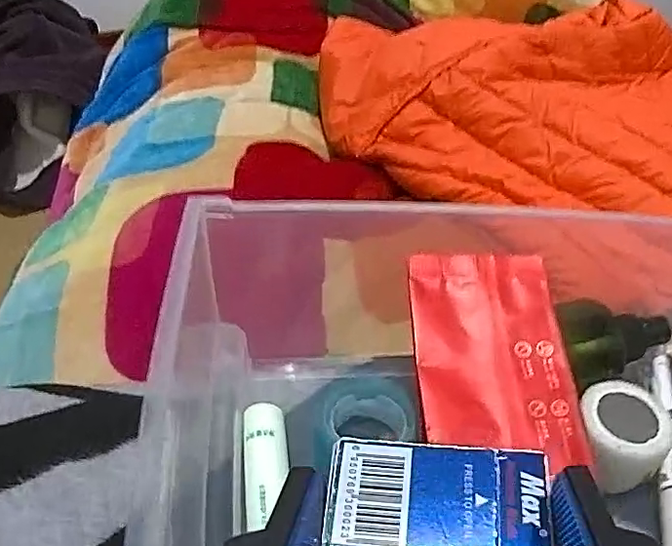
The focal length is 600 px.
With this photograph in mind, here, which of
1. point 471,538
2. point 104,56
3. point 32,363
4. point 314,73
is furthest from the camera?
point 104,56

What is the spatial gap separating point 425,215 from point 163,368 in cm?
11.2

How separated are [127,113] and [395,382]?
21.10 inches

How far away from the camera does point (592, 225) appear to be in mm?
221

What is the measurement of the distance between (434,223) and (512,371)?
0.061 meters

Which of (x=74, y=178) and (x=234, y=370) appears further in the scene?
(x=74, y=178)

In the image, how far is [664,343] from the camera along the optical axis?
0.250 metres

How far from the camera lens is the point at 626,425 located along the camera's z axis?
0.197 m

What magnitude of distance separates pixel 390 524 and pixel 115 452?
13.5 centimetres

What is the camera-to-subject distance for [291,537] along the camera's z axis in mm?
94

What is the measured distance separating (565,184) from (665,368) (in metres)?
0.265

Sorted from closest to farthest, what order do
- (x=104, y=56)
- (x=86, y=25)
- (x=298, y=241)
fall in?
(x=298, y=241)
(x=104, y=56)
(x=86, y=25)

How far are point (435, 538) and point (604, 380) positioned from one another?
0.145 metres

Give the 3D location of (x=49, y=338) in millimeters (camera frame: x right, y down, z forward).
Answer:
(-198, 40, 375)

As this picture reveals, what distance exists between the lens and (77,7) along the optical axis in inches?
58.65

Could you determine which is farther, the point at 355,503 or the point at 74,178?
the point at 74,178

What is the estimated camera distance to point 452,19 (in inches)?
23.28

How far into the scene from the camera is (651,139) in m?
0.467

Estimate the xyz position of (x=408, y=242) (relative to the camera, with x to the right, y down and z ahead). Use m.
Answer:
(0.026, -0.011, 0.220)

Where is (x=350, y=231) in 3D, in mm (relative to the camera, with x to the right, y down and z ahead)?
(5, -15, 217)

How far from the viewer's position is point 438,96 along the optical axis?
0.513 meters

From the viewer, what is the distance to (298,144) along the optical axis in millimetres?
564

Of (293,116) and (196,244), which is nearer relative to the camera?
(196,244)
